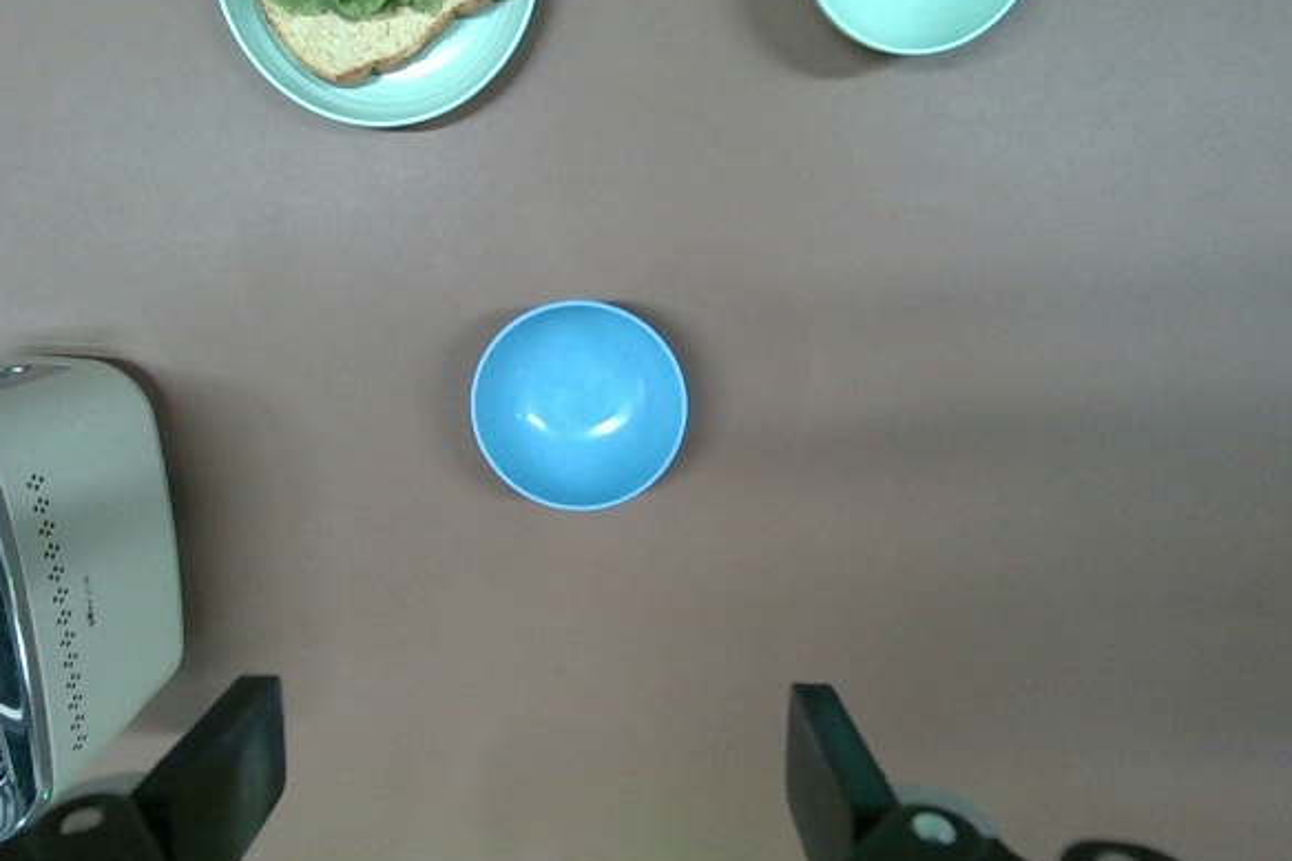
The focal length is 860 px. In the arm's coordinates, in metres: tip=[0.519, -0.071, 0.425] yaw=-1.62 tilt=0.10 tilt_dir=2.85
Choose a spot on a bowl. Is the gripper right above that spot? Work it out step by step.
Bowl: pixel (576, 390)
Going straight down, the gripper lands at: (590, 382)
Error right in the image: about -0.011 m
Error up in the image: about -0.006 m
Image right, in the arm's axes = (cos(yaw), sin(yaw)) = (cos(-1.62), sin(-1.62)) = (-0.049, -0.999)
Image up, in the arm's axes = (-sin(yaw), cos(yaw)) = (0.999, -0.049)
Move = error right * image right + error up * image up = -0.011 * (-0.049, -0.999) + (-0.006) * (0.999, -0.049) = (-0.005, 0.011) m
Target = tip + move = (0.519, -0.071) + (-0.005, 0.011) = (0.514, -0.060) m
Distance to move = sqrt((-0.005)^2 + 0.011^2) = 0.012 m
Lined up (within 0.02 m)? 0.012 < 0.02, so yes
